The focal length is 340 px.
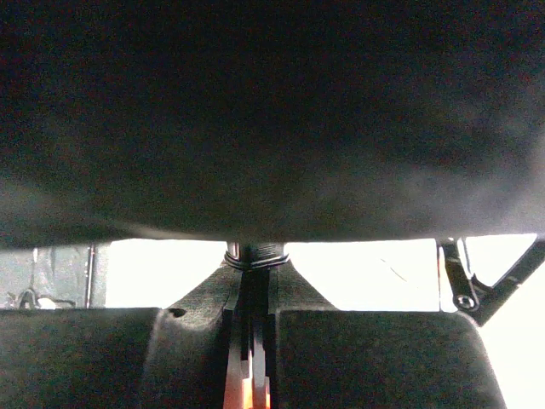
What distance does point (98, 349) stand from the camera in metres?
0.031

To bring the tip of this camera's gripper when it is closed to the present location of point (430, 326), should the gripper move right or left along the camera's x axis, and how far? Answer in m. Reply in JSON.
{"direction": "right", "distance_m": 0.021}

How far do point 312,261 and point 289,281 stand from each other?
0.418 m

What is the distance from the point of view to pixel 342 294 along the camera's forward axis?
51.4 centimetres

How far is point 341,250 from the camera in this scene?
1.695ft

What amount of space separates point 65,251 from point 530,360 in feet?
2.536

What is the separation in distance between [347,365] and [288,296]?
55mm

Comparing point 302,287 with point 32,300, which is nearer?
point 302,287

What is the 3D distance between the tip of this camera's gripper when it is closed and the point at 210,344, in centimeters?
10.3

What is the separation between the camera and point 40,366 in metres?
0.030

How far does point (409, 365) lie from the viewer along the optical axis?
30mm

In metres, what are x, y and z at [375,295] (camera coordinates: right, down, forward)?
(0.159, 0.140, 0.526)

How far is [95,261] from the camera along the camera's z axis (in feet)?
1.445

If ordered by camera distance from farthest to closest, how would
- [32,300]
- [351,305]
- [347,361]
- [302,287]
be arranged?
[351,305]
[32,300]
[302,287]
[347,361]

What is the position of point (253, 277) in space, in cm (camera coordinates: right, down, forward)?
(-0.7, 2.2, 10.3)

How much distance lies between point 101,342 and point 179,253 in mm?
451

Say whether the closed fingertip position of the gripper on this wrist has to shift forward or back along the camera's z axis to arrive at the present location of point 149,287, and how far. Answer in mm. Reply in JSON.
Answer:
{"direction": "forward", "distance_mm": 304}

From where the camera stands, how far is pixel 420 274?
54.2 centimetres

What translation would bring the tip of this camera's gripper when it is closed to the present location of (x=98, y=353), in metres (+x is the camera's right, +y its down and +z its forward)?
(-0.010, -0.006, -0.118)

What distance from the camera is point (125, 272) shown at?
0.447 metres

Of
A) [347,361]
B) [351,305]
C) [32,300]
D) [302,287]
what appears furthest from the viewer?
[351,305]

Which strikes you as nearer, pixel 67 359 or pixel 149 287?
pixel 67 359

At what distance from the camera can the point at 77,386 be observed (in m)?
0.029

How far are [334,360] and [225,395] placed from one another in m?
0.045

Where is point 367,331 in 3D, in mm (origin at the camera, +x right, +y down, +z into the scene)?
(9, 12, 32)

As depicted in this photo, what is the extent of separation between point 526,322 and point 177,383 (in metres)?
0.737

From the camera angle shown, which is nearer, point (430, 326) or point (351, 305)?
point (430, 326)
